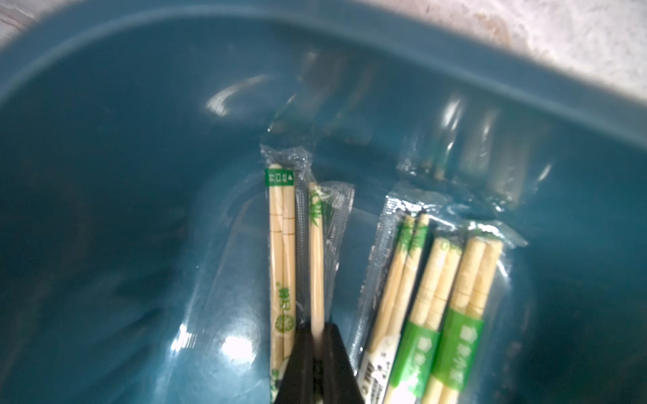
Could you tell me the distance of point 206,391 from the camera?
0.322 ft

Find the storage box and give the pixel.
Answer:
(140, 105)

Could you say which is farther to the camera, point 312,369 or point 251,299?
point 251,299

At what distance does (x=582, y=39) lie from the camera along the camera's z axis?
0.291 feet

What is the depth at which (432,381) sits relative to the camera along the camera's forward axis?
9.2 cm

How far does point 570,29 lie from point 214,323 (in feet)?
0.594

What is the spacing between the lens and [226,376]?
0.097m

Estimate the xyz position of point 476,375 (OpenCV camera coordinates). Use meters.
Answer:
(0.068, 0.067, 0.096)

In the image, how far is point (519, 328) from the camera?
0.310 ft

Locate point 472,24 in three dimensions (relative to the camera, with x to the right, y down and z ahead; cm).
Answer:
(6.1, -6.7, 8.9)

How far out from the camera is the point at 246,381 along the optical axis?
0.319 ft

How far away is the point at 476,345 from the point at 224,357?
0.105 metres

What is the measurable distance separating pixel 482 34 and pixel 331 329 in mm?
122

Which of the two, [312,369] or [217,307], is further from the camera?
[217,307]

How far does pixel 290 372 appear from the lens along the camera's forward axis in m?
0.067

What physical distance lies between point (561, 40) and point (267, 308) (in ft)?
0.508

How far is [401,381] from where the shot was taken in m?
0.092
